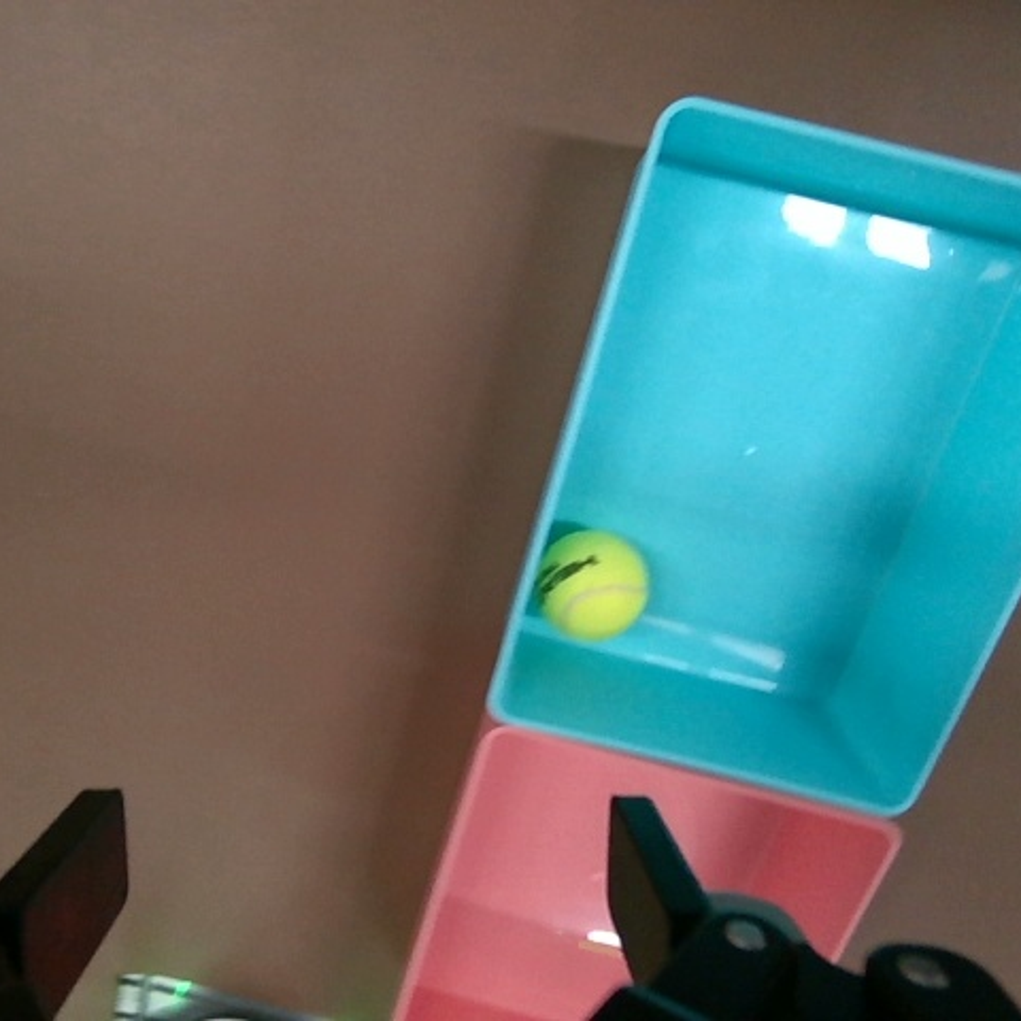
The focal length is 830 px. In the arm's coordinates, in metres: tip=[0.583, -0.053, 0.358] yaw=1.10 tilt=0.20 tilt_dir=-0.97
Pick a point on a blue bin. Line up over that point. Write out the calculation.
Blue bin: pixel (837, 420)
Where the gripper would land: (459, 445)
Gap right in the picture ≈ 0.224 m
Gap up in the picture ≈ 0.016 m
Picture right, in the arm's axes = (cos(yaw), sin(yaw)) = (cos(1.10), sin(1.10)) = (0.454, 0.891)
Picture up, in the arm's axes = (-sin(yaw), cos(yaw)) = (-0.891, 0.454)
Move = gap right · picture right + gap up · picture up = 0.224 · (0.454, 0.891) + 0.016 · (-0.891, 0.454) = (0.087, 0.207) m
New position = tip + move = (0.583, -0.053) + (0.087, 0.207) = (0.670, 0.154) m
Length of the move = √(0.087² + 0.207²) = 0.225 m
Lined up already (within 0.02 m)? 0.225 ≥ 0.02, so no
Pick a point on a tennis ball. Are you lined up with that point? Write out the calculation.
Tennis ball: pixel (590, 573)
Where the gripper would land: (459, 445)
Gap right in the picture ≈ 0.077 m
Gap up in the picture ≈ -0.063 m
Picture right, in the arm's axes = (cos(yaw), sin(yaw)) = (cos(1.10), sin(1.10)) = (0.454, 0.891)
Picture up, in the arm's axes = (-sin(yaw), cos(yaw)) = (-0.891, 0.454)
Move = gap right · picture right + gap up · picture up = 0.077 · (0.454, 0.891) + (-0.063) · (-0.891, 0.454) = (0.091, 0.040) m
New position = tip + move = (0.583, -0.053) + (0.091, 0.040) = (0.674, -0.013) m
Length of the move = √(0.091² + 0.040²) = 0.099 m
Lined up (within 0.02 m)? 0.099 ≥ 0.02, so no
